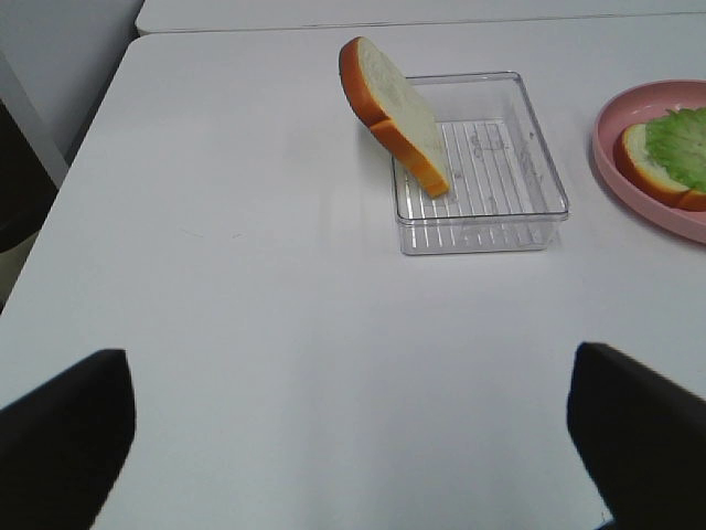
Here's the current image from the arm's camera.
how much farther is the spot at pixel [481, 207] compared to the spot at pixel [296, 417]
around 121 millimetres
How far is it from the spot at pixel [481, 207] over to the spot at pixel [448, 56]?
around 246 millimetres
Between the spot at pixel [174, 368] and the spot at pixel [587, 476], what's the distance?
around 283 millimetres
